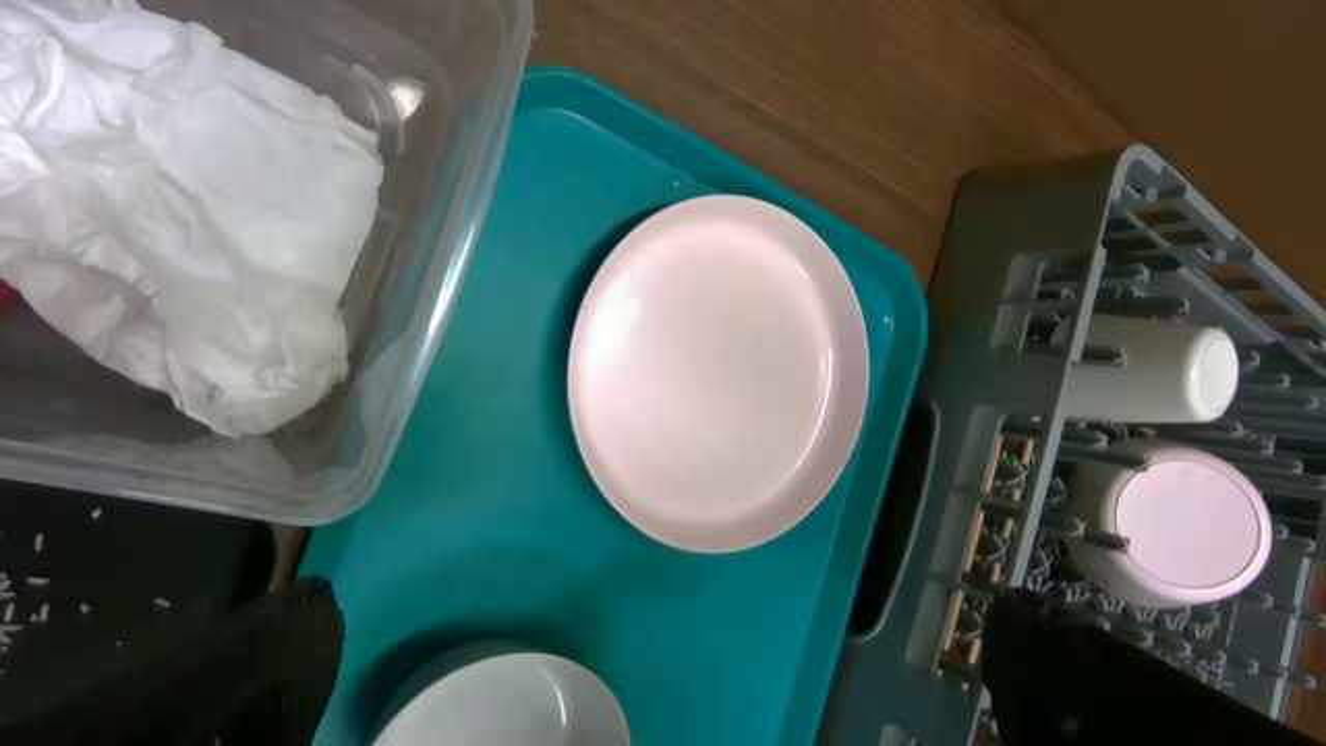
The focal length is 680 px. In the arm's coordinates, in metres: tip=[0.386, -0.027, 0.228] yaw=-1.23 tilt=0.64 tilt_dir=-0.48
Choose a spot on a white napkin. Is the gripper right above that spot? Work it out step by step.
White napkin: at (187, 228)
Spot straight below the gripper: (413, 428)
Gap right in the image ≈ -0.080 m
Gap up in the image ≈ 0.077 m
Image right, in the arm's axes = (cos(yaw), sin(yaw)) = (cos(-1.23), sin(-1.23)) = (0.334, -0.942)
Image up, in the arm's axes = (-sin(yaw), cos(yaw)) = (0.942, 0.334)
Move = gap right × image right + gap up × image up = -0.080 × (0.334, -0.942) + 0.077 × (0.942, 0.334) = (0.046, 0.101) m
Goal = tip + move = (0.386, -0.027) + (0.046, 0.101) = (0.432, 0.074) m
Length of the move = √(0.046² + 0.101²) = 0.111 m
Lined up (within 0.02 m)? 0.111 ≥ 0.02, so no
